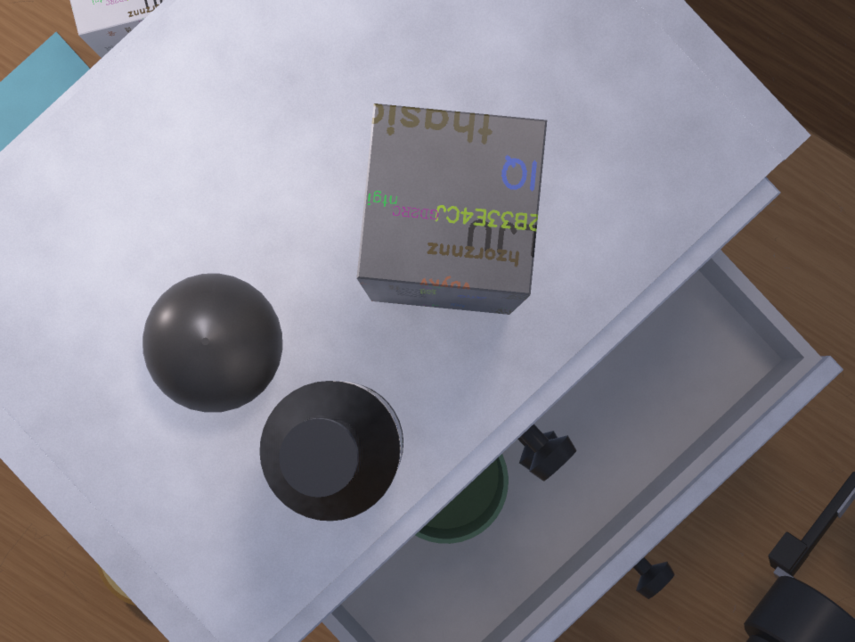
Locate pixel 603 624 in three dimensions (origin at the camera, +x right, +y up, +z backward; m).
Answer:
(0.141, -0.242, -1.688)

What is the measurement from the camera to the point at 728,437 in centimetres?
133.4

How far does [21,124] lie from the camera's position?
169.9 centimetres

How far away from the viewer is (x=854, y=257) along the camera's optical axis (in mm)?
1697

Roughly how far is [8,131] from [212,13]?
0.691m

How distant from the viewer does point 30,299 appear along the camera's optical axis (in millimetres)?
1043

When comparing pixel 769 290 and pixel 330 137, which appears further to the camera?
pixel 769 290

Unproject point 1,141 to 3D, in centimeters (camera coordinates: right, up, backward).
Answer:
(-34.3, 14.4, -169.9)

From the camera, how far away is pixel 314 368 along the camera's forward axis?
1042 mm

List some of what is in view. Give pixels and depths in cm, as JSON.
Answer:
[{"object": "bottle", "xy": [331, 449], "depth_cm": 81.0}, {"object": "ball", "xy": [212, 342], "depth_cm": 97.6}]

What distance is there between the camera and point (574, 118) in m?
1.046

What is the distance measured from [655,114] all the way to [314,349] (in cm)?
20.5

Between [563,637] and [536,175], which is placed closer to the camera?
[536,175]

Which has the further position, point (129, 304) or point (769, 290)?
point (769, 290)

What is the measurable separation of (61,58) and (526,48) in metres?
0.742

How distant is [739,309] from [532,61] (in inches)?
16.15

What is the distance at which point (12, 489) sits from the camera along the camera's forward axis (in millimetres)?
1692

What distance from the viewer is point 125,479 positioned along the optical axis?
3.414 feet
